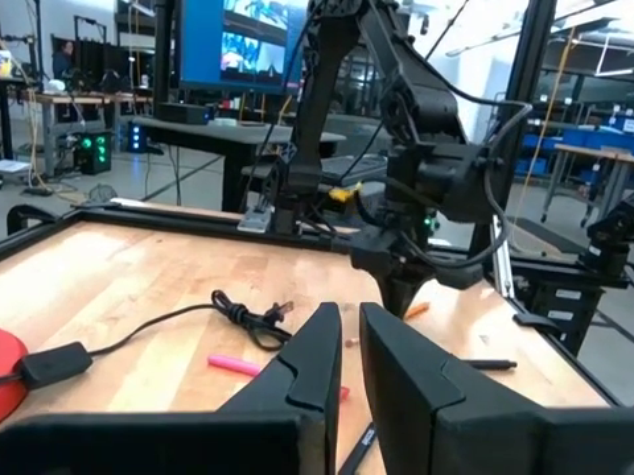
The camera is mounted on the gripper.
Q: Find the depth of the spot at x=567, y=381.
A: Its depth is about 1.5ft.
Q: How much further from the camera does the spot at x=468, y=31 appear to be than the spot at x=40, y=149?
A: About 2.3ft further away.
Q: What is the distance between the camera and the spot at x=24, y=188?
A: The spot at x=24, y=188 sits about 11.7ft away.
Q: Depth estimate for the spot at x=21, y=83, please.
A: I'd say 11.3ft.
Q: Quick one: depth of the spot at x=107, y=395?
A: I'd say 1.2ft.
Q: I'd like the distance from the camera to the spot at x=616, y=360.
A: The depth is 7.2ft.
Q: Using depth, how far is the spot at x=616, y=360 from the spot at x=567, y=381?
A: Just about 7.2ft.
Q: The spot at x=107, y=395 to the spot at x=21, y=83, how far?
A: Best guess: 13.4ft.
